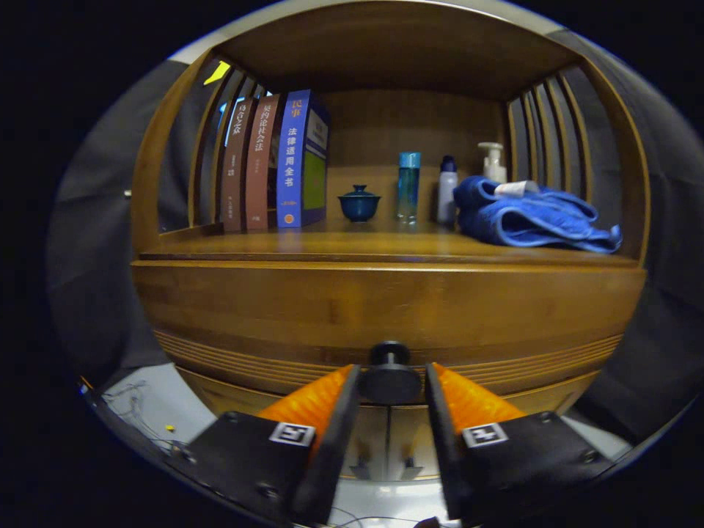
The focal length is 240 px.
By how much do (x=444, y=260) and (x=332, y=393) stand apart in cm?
10.8

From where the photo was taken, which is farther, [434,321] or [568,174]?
[568,174]

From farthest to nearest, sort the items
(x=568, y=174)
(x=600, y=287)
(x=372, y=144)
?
(x=372, y=144) → (x=568, y=174) → (x=600, y=287)

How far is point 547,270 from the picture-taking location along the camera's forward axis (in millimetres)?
120

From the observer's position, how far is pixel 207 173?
11.31 inches

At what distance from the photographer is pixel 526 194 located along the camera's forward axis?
177 mm

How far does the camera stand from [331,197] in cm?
46.9

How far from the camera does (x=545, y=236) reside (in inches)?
6.40

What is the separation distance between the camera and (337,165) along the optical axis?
45.3 centimetres

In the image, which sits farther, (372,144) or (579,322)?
(372,144)

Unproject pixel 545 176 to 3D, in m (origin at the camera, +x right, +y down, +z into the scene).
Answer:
(0.308, -0.175, 0.275)

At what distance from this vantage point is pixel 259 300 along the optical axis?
15.0 cm

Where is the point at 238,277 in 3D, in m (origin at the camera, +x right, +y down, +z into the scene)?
(-0.077, 0.009, 0.149)

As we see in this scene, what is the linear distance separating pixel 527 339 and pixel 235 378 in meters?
0.243

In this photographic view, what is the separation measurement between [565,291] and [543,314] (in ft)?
0.085

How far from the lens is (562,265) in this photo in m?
0.124

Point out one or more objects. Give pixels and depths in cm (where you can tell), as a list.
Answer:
- blue towel (533, 218): 15.8 cm
- drawer knob (390, 372): 12.0 cm
- books (272, 164): 31.7 cm
- tabletop (360, 246)
- pump bottle (494, 163): 32.9 cm

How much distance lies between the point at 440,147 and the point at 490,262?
405 millimetres
